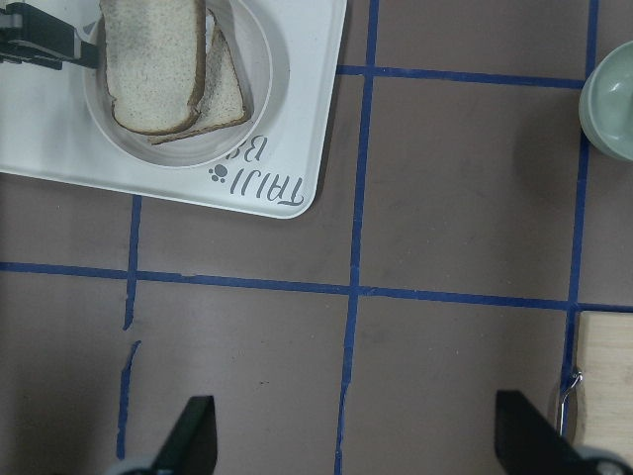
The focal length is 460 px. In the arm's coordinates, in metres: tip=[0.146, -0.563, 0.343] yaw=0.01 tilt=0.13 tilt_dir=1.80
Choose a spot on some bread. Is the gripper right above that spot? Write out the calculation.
Bread: pixel (153, 63)
Going straight down, the gripper lands at: (340, 302)
Error right in the image: about -0.183 m
Error up in the image: about 0.247 m
Image right, in the arm's axes = (cos(yaw), sin(yaw)) = (cos(0.01), sin(0.01)) = (1.000, 0.010)
Image up, in the arm's axes = (-sin(yaw), cos(yaw)) = (-0.010, 1.000)
Move = error right * image right + error up * image up = -0.183 * (1.000, 0.010) + 0.247 * (-0.010, 1.000) = (-0.185, 0.245) m
New position = tip + move = (0.146, -0.563) + (-0.185, 0.245) = (-0.039, -0.318) m
Length of the move = sqrt((-0.185)^2 + 0.245^2) = 0.307 m
Lined up (within 0.02 m)? 0.307 >= 0.02, so no
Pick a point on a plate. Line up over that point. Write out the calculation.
Plate: pixel (262, 99)
Going straight down, the gripper lands at: (340, 302)
Error right in the image: about -0.081 m
Error up in the image: about 0.224 m
Image right, in the arm's axes = (cos(yaw), sin(yaw)) = (cos(0.01), sin(0.01)) = (1.000, 0.010)
Image up, in the arm's axes = (-sin(yaw), cos(yaw)) = (-0.010, 1.000)
Move = error right * image right + error up * image up = -0.081 * (1.000, 0.010) + 0.224 * (-0.010, 1.000) = (-0.083, 0.223) m
New position = tip + move = (0.146, -0.563) + (-0.083, 0.223) = (0.063, -0.340) m
Length of the move = sqrt((-0.083)^2 + 0.223^2) = 0.238 m
Lined up before moving (within 0.02 m)? 0.238 >= 0.02, so no
